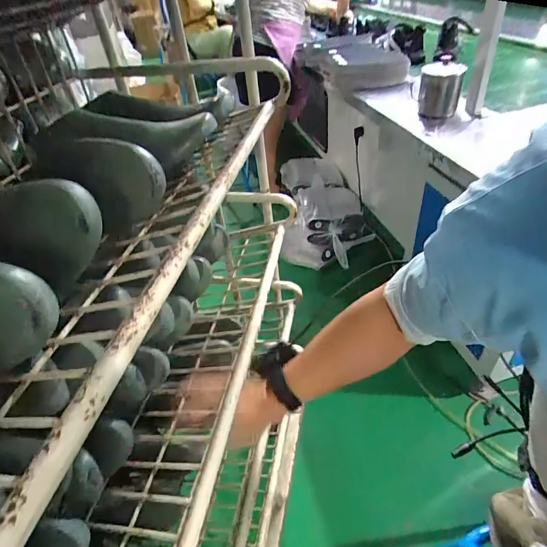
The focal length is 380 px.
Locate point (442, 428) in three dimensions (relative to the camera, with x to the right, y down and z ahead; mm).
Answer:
(499, 459, 1119)

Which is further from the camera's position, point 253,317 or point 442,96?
point 442,96

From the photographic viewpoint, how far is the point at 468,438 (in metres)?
1.090

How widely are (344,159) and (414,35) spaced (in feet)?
1.734

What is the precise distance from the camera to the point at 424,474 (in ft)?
3.429

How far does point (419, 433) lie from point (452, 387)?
179 millimetres

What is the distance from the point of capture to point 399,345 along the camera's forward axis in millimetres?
509

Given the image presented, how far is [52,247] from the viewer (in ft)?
0.980

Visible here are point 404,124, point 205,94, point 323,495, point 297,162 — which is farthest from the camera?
point 297,162

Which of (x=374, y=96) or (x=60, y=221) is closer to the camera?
(x=60, y=221)

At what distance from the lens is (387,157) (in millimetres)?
1338

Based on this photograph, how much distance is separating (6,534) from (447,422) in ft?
3.953

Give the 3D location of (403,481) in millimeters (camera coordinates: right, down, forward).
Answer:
(359, 574, 1043)

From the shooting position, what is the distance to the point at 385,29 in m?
1.563

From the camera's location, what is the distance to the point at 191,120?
446mm

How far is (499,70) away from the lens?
1.030 metres

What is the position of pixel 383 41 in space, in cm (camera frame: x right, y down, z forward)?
(43.1, -90.4, 147.6)

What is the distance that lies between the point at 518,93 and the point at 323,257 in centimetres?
86.9

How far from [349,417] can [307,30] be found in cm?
195.9

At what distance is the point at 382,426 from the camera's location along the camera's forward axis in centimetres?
114.5

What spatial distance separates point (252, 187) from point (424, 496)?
93.1 centimetres

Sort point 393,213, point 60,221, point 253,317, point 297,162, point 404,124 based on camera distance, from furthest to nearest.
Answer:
point 297,162 → point 393,213 → point 404,124 → point 253,317 → point 60,221

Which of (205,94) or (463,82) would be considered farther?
(463,82)
